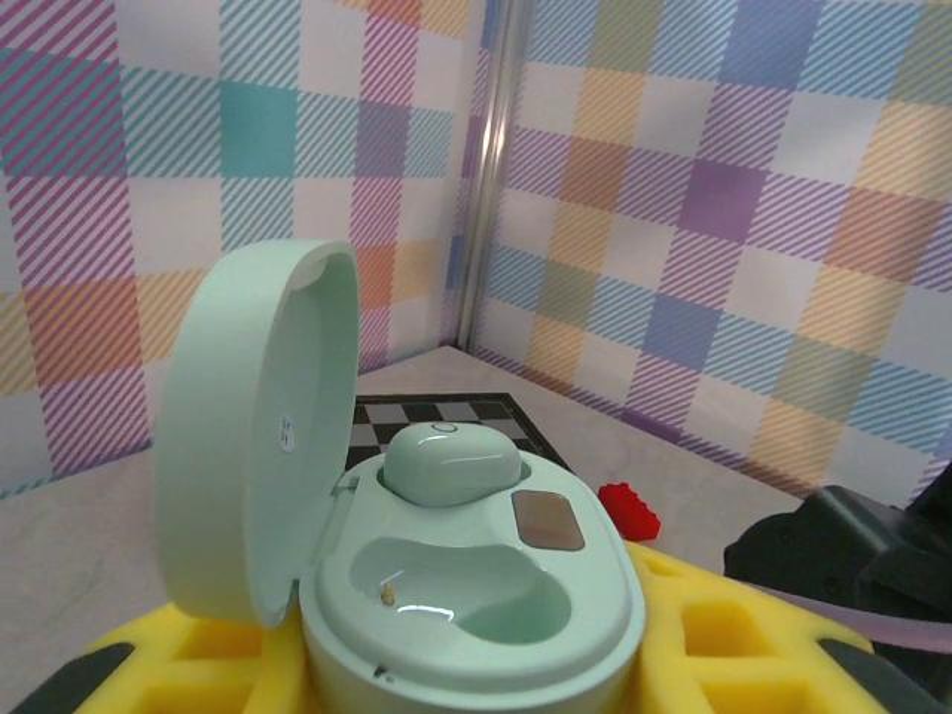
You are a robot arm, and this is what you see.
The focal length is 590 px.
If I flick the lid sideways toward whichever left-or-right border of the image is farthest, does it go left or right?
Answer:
Right.
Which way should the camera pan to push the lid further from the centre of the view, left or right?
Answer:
Right.
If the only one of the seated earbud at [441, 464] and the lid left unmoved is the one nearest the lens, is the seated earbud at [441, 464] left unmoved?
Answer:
No.
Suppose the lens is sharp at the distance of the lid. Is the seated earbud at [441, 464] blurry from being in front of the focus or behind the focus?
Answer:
Behind the focus.
